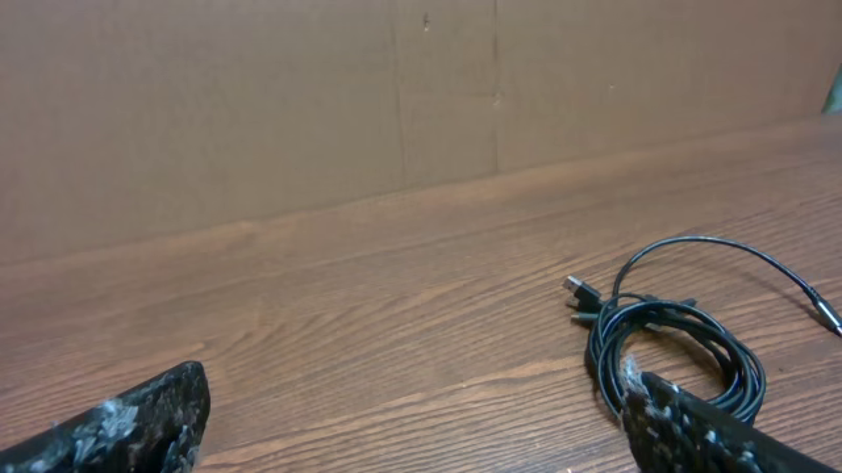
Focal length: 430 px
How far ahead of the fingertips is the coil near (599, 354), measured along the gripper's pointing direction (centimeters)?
17 centimeters
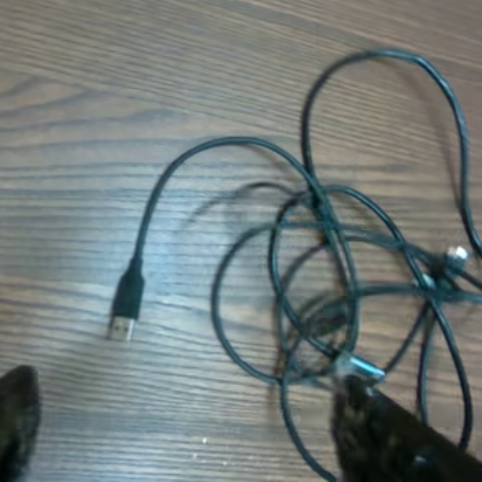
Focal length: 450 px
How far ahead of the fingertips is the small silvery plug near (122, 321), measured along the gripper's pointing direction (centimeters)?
15 centimeters
